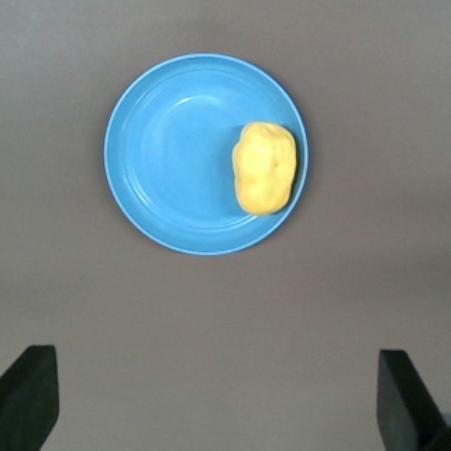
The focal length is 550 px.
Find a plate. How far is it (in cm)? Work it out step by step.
Pixel: (175, 126)
Endpoints: (104, 154), (307, 154)
Size in the image = 307 − 104 = 203 px
True size ≈ 20.2 cm
Distance from the camera = focal length × true size ÷ size in the image = 550 × 20.2 ÷ 203 = 54.7 cm
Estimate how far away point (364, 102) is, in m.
0.548
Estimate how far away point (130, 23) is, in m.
0.538
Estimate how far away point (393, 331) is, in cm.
58.4
